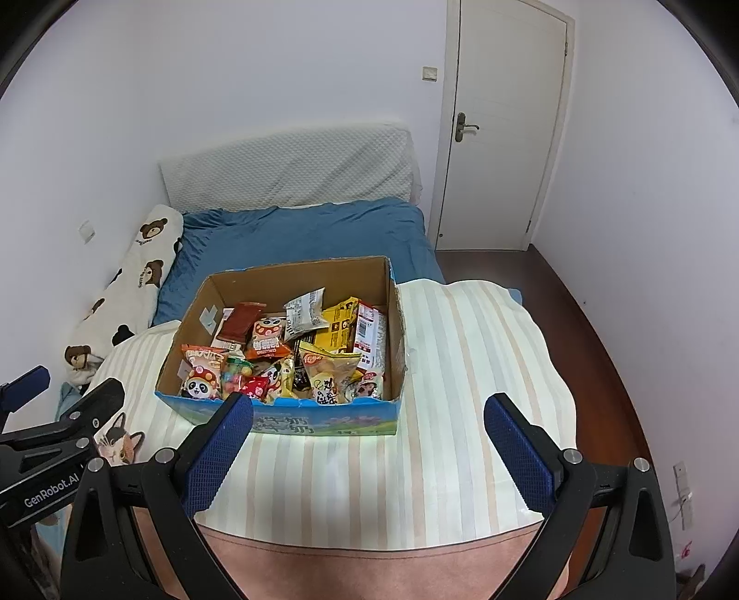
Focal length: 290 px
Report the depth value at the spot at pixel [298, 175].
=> 1.43 metres, roughly.
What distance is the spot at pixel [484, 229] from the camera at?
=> Looks like 1.90 metres.
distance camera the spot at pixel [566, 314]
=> Roughly 1.55 metres.
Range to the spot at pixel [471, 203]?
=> About 1.74 metres.
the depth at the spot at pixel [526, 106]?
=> I'd say 1.21 metres.
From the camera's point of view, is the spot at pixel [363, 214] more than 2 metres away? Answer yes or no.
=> No
